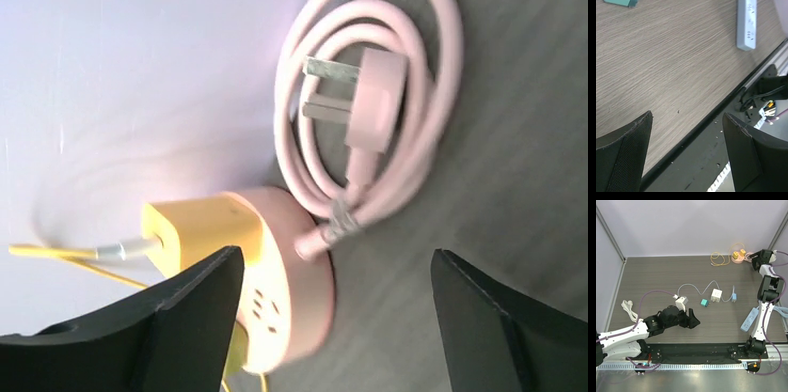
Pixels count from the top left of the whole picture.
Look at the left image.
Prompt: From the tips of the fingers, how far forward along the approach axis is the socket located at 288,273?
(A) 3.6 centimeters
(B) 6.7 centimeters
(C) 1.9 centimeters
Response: C

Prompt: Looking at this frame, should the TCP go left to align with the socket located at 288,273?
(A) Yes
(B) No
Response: A

